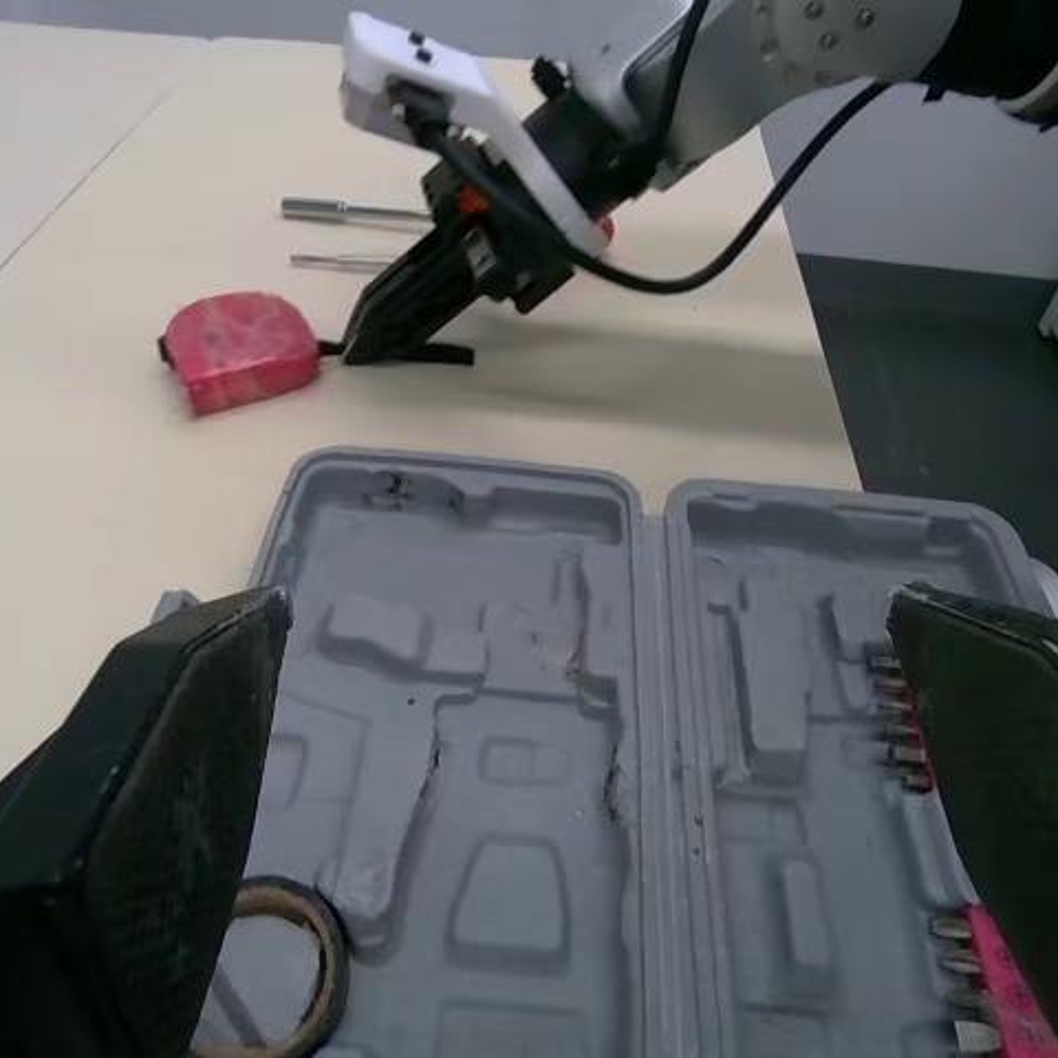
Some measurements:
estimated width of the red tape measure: 57 millimetres
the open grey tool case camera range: 248 millimetres
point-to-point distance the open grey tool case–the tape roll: 121 millimetres
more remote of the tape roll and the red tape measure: The red tape measure
